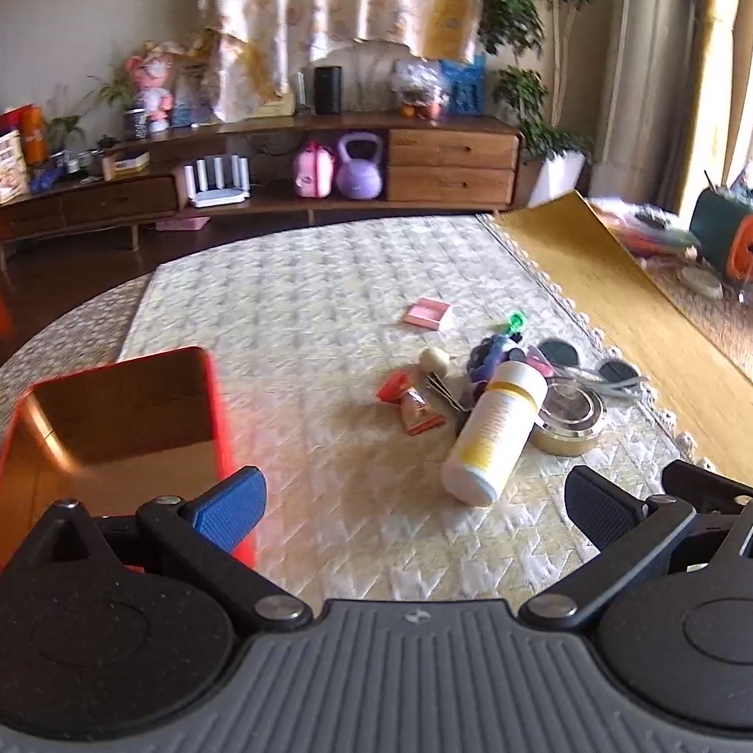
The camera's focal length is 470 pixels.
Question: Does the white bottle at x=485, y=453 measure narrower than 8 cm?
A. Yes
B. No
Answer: A

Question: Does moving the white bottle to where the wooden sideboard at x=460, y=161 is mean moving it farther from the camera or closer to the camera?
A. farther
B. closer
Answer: A

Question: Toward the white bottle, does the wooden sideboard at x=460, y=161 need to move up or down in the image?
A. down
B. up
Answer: A

